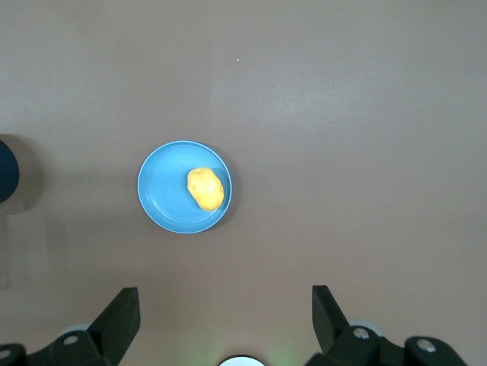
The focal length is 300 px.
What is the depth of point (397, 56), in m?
0.60
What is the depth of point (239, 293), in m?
0.69
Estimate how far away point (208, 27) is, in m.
0.59
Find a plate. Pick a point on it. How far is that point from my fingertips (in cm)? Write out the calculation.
Where the fingertips would meet: pixel (226, 291), depth ~ 16.4 cm
Plate: pixel (168, 202), depth ~ 64.3 cm
Forward = object depth - fingertip depth = 64.3 - 16.4 = 47.9 cm
Right of the fingertips ~ -15.7 cm
Down from the fingertips ~ -2.0 cm
Straight-line distance = sqrt(forward**2 + right**2 + down**2) = sqrt(47.9**2 + (-15.7)**2 + (-2.0)**2) = 50.4 cm
